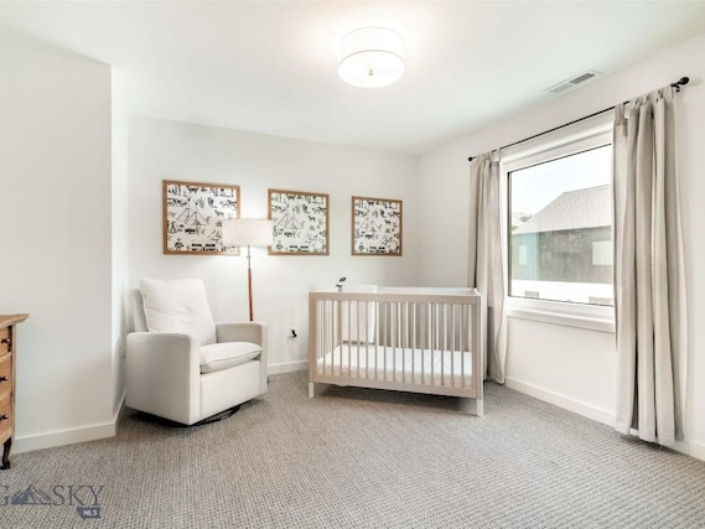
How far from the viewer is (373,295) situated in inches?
109

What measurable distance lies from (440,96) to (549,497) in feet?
8.53

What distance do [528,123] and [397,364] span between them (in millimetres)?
2291

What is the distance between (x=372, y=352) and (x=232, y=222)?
1.63 m

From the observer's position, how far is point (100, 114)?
2.20 meters

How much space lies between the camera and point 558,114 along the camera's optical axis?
2.75m

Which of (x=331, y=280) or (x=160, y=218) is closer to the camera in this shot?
(x=160, y=218)

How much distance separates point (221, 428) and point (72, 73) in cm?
241

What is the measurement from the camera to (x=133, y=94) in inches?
104

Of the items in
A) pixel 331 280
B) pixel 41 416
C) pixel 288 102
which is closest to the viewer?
pixel 41 416

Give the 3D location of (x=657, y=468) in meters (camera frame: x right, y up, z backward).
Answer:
(1.63, -1.09, -1.89)

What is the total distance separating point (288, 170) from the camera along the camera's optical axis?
362cm

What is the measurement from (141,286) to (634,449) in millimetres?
3455

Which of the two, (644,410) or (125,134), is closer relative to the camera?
(644,410)

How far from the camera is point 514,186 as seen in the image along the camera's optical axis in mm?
3243

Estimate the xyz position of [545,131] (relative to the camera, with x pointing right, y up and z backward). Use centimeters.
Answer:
(155, 106, -283)

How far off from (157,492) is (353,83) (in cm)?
235

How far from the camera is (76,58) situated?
2.15m

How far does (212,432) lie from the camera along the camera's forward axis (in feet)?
7.47

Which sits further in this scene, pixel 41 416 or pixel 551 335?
pixel 551 335

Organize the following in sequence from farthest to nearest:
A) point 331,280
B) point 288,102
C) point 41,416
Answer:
point 331,280, point 288,102, point 41,416

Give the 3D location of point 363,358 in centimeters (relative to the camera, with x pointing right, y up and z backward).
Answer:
(9, -77, -288)

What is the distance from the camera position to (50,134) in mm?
2094
